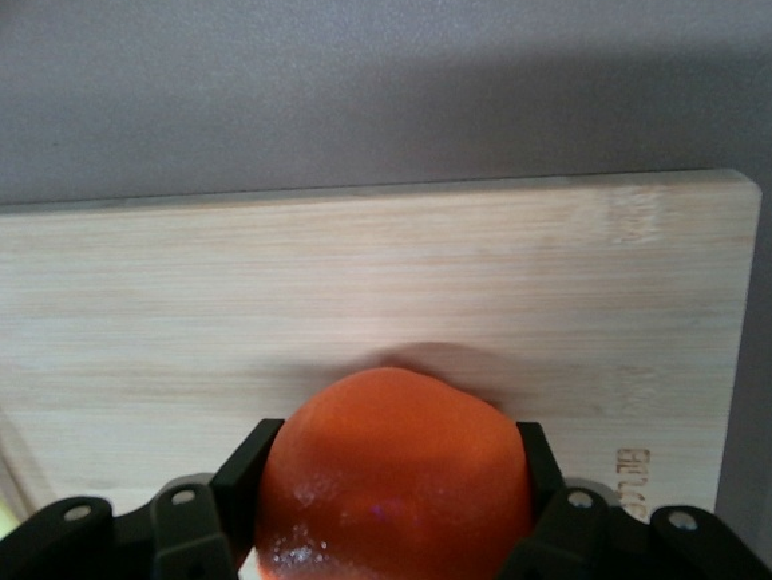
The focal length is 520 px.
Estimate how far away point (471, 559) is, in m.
0.106
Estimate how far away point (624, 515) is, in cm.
11.4
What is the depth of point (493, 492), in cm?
11.3
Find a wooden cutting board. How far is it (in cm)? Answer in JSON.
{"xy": [335, 285], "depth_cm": 15.5}
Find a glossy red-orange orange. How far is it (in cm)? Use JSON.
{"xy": [392, 474], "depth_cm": 11.0}
